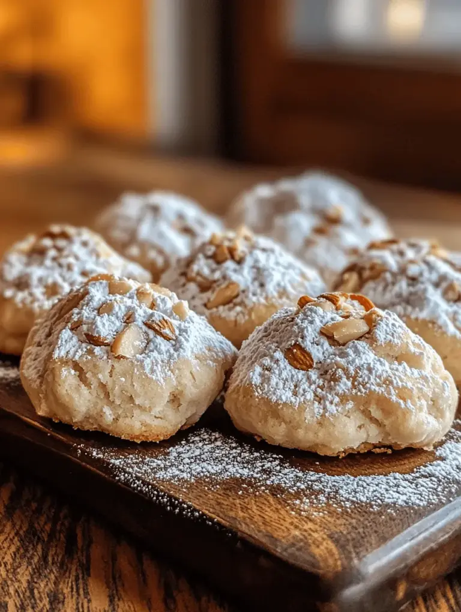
[request] Check which is bigger: the round snowball cookie seen at column 341, row 380 or the toasted almond piece seen at column 346, row 330. Reply in plain English.
[reply] The round snowball cookie.
